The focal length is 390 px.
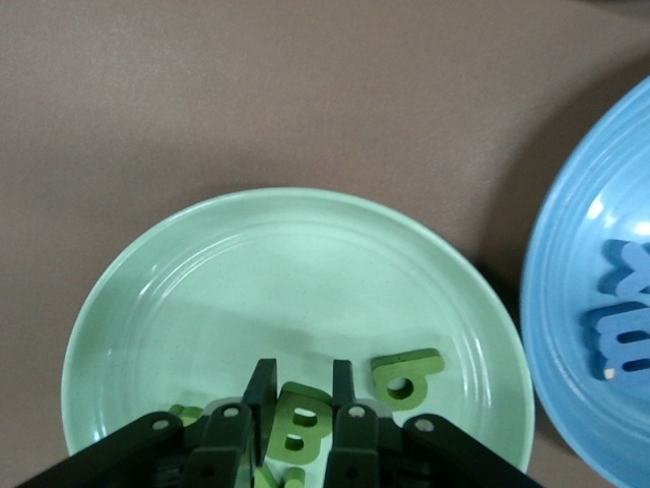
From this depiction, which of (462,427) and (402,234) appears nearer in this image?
(402,234)

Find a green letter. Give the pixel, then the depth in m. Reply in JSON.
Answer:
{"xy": [296, 429], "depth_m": 0.151}

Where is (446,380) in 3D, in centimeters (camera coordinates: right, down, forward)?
(5.4, 6.1, 18.0)

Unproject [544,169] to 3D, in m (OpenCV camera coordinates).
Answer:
(0.093, -0.034, 0.168)

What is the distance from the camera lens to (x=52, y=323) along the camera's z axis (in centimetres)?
19.2

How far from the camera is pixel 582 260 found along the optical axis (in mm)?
165

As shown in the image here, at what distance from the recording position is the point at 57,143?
0.582 ft

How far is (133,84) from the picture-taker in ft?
0.563

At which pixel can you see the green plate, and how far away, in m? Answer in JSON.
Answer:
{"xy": [152, 295], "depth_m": 0.175}

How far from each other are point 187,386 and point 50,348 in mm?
73

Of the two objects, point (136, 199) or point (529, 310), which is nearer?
point (529, 310)

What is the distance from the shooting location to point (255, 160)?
0.174 m

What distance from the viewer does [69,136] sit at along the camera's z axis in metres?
0.177

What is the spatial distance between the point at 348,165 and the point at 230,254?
6.6 centimetres

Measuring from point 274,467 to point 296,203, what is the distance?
131 millimetres

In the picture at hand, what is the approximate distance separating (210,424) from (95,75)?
0.156m

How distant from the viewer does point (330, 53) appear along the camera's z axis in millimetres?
165

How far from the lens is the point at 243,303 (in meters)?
0.180

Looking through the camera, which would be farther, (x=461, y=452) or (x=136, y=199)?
(x=136, y=199)
